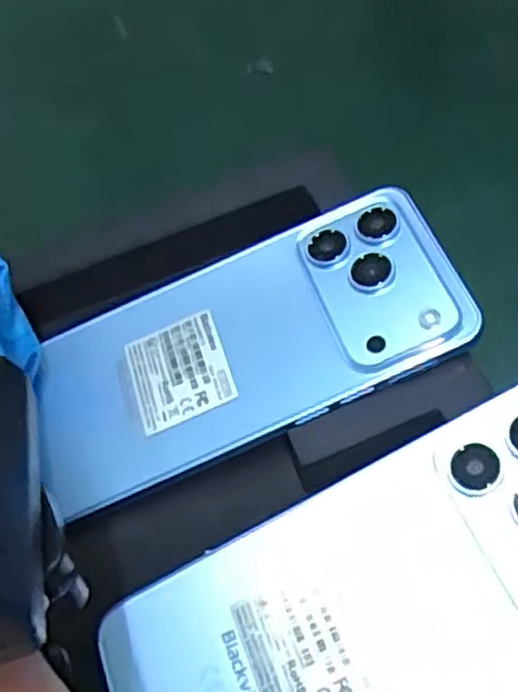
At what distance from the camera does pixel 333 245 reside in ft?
0.930

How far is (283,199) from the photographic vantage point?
0.315 meters

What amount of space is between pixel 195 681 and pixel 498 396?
0.124 m

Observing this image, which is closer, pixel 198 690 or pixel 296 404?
pixel 198 690

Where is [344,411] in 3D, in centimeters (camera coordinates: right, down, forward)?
(3.0, 2.2, 25.8)

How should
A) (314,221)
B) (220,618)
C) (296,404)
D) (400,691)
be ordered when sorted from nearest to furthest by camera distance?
(400,691) → (220,618) → (296,404) → (314,221)

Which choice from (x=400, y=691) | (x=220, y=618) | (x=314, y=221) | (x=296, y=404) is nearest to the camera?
(x=400, y=691)

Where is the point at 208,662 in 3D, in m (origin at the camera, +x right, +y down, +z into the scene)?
(-0.014, 0.092, 0.229)

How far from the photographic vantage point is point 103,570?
0.878 ft

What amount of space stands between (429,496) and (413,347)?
2.00 inches

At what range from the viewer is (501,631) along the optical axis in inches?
8.20

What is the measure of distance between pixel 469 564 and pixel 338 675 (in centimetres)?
4.8

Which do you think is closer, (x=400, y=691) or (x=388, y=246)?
(x=400, y=691)

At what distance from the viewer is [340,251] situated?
0.281 metres

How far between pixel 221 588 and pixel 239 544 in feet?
0.045

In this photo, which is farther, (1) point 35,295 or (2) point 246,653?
(1) point 35,295

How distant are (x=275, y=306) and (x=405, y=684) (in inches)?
5.25

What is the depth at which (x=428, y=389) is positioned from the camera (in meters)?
0.258

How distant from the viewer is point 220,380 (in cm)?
27.2

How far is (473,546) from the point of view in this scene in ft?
0.725

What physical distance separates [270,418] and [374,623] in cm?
7.3

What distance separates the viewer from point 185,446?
10.36 inches

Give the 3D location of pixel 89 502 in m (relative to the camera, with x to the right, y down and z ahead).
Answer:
(-0.056, 0.052, 0.263)
